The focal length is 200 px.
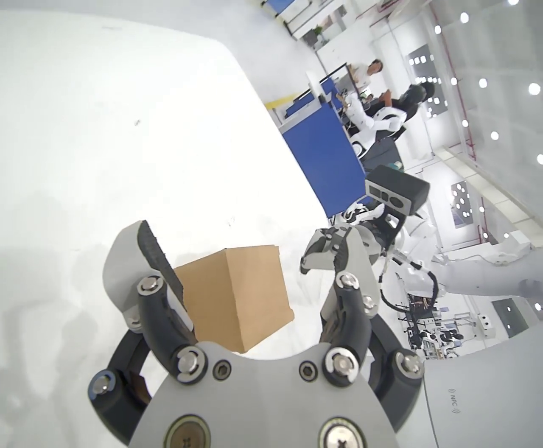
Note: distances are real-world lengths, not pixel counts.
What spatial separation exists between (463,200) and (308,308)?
24.156ft

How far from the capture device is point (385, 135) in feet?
6.68

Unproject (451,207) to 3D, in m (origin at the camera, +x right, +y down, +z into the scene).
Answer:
(5.272, -0.613, 5.465)

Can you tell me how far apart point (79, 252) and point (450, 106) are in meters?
7.89

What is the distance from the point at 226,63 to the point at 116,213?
47.4cm

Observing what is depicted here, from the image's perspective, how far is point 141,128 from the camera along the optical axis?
9.08 inches

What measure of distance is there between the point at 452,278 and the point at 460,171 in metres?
7.18

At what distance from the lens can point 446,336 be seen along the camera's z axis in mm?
5364

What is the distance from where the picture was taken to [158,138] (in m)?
0.25

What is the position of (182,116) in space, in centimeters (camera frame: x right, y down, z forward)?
(-12.1, -16.6, 29.2)

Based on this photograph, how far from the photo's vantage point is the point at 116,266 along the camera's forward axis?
0.252ft

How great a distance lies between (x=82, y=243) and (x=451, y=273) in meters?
0.67

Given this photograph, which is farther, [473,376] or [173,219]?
[473,376]

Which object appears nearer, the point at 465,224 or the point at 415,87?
the point at 415,87

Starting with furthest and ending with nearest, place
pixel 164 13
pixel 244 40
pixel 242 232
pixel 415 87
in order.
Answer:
pixel 244 40 > pixel 415 87 > pixel 164 13 > pixel 242 232

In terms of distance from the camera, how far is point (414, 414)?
1.032 feet

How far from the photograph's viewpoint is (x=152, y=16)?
53.45 inches

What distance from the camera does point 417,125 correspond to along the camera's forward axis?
546.3 cm

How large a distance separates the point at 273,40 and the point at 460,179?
19.507ft

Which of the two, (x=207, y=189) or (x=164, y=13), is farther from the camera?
(x=164, y=13)

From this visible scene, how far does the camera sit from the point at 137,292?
0.250ft

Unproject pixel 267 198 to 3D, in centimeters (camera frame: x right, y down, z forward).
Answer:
(0.7, -6.3, 41.8)

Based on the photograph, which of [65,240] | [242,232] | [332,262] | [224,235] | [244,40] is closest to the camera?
[65,240]
